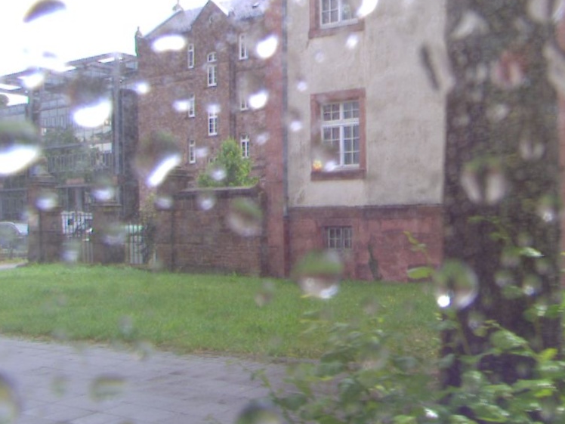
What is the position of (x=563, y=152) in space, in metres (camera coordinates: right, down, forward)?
(0.94, -0.19, 2.39)

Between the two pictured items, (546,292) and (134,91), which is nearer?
(546,292)

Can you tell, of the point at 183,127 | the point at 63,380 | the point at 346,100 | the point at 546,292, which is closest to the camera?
the point at 546,292

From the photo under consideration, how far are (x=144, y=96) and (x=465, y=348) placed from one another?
213ft

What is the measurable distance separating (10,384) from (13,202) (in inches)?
3151

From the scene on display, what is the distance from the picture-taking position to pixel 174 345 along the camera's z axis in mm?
8513

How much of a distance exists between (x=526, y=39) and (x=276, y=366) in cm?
534

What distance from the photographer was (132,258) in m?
23.0

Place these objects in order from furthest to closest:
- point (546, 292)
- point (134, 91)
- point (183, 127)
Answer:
point (134, 91) → point (183, 127) → point (546, 292)

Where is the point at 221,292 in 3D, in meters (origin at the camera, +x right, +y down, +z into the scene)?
(-1.04, 1.36, 13.26)

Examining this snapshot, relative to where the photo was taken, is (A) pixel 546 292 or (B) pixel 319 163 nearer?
(A) pixel 546 292

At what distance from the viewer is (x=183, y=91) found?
66.1 meters

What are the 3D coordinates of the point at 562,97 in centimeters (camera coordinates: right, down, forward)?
(91, -36, 234)

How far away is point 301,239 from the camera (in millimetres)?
18426

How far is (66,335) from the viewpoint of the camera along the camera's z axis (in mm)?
9703

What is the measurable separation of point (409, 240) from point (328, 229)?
7.71 feet

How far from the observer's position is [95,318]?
35.0 ft

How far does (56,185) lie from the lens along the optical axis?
25422 millimetres

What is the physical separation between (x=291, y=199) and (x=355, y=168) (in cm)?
191

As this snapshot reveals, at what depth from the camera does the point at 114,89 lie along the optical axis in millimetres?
72069

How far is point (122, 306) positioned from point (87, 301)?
1.05 meters

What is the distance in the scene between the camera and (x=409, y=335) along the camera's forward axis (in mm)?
8174

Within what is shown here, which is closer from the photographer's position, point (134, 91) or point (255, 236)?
point (255, 236)
